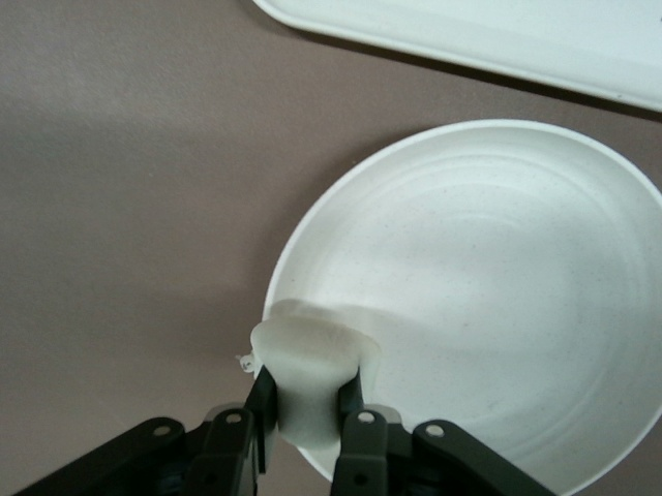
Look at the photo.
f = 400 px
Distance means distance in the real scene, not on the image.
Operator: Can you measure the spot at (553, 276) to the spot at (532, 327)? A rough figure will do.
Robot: roughly 1 inch
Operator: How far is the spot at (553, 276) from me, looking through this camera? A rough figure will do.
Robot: roughly 8 inches
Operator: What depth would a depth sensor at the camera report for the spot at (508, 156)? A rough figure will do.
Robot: roughly 7 inches
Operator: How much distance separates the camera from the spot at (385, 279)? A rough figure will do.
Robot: roughly 8 inches
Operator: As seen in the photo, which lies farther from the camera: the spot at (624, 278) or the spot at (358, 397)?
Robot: the spot at (624, 278)
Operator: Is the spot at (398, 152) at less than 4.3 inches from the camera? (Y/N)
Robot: N
